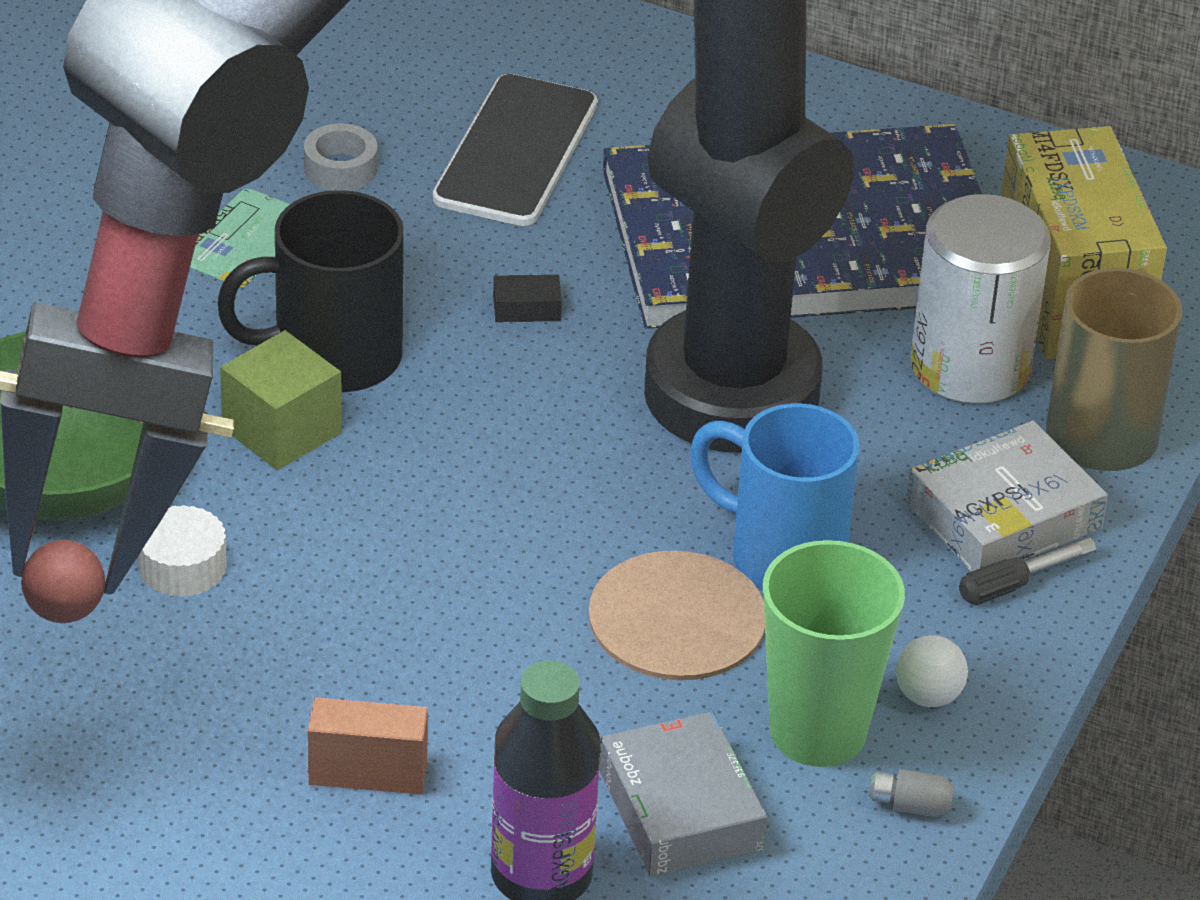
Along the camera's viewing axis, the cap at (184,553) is 2.2 m out.
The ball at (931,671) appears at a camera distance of 2.2 m.
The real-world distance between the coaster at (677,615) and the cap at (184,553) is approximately 0.3 m.
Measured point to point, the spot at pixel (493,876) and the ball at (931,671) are 0.3 m apart.
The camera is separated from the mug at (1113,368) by 2.3 m.
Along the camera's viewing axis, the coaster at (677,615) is 2.2 m out.
